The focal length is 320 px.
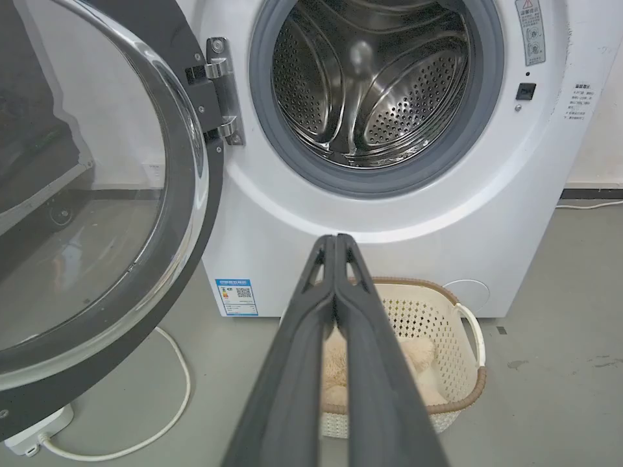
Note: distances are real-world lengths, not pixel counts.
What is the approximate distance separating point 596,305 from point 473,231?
0.458 meters

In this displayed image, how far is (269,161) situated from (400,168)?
208 millimetres

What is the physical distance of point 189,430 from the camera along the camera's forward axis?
0.553 meters

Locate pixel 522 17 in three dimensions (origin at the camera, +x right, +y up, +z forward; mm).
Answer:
(255, 263, 345)

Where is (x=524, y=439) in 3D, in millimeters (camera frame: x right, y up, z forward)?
(346, -339, 481)

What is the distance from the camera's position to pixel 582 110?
37.9cm

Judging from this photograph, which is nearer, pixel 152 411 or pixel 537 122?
pixel 537 122

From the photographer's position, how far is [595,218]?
3.060 feet

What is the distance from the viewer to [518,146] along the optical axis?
1.434 feet

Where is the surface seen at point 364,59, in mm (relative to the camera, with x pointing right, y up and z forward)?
(121, 403, 713)

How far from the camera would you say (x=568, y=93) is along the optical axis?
36.9 centimetres

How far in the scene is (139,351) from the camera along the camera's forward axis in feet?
2.273

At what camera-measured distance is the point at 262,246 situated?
0.575 meters

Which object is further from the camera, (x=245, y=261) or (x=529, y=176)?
(x=245, y=261)

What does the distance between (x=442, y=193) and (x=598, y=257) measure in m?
0.668

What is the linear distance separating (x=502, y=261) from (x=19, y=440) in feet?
2.849

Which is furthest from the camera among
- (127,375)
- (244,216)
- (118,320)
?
(127,375)

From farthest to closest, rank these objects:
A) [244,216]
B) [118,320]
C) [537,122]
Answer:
[244,216]
[537,122]
[118,320]

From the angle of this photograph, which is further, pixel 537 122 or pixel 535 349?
pixel 535 349

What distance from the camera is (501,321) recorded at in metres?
0.666

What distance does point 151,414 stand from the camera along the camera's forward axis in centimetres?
58.4

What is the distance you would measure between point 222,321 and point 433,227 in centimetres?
50.2

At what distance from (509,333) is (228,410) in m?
0.577
